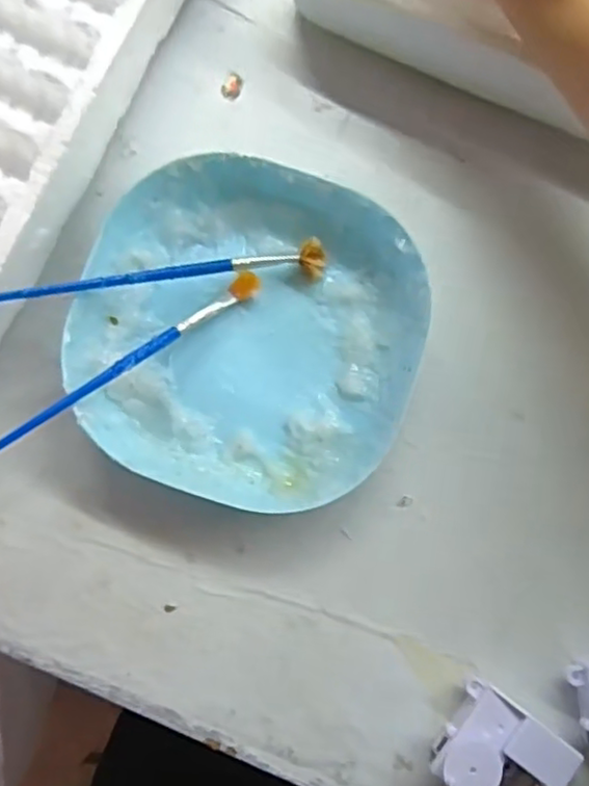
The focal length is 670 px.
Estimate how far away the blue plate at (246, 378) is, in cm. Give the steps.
Edge pixels: (81, 273), (413, 385)
True size ~ 14.1 cm
Size in the image = sqrt((413 - 81)**2 + (385 - 273)**2) = 350 px
Distance = focal length * true size / size in the image = 670 * 14.1 / 350 = 27.0 cm
